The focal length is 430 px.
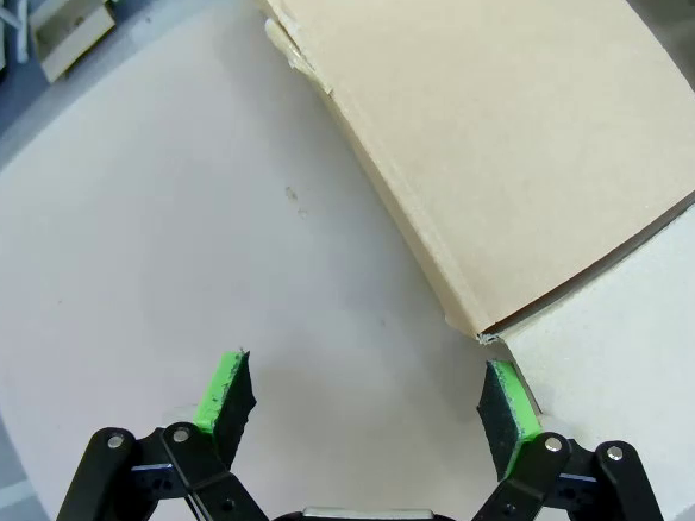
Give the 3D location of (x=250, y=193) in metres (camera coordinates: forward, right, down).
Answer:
(0.257, -0.059, -0.041)

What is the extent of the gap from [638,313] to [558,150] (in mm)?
61

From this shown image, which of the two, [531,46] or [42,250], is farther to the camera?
[42,250]

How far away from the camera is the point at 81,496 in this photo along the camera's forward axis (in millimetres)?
71

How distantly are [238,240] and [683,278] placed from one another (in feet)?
0.75

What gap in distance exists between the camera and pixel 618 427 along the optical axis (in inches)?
4.72

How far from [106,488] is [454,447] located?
7.75 inches

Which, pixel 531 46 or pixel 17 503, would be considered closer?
pixel 531 46

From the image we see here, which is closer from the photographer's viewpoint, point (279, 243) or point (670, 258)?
point (670, 258)

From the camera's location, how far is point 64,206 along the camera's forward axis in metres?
0.28

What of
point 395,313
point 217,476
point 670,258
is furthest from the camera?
point 395,313

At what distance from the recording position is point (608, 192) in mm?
123

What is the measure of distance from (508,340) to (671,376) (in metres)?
0.07

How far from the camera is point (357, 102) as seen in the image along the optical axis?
0.455 ft

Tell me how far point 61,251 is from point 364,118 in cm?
26.2

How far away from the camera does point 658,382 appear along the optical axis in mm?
119

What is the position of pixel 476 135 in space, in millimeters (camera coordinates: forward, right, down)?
(132, 42, -41)

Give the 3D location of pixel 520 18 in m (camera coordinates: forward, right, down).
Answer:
(0.133, 0.064, -0.089)

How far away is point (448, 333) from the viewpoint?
233 millimetres

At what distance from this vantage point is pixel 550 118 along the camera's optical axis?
0.13m

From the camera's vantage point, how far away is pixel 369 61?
0.14 m

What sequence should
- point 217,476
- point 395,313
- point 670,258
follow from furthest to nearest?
point 395,313 > point 670,258 > point 217,476

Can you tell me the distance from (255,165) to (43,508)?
1.122 ft
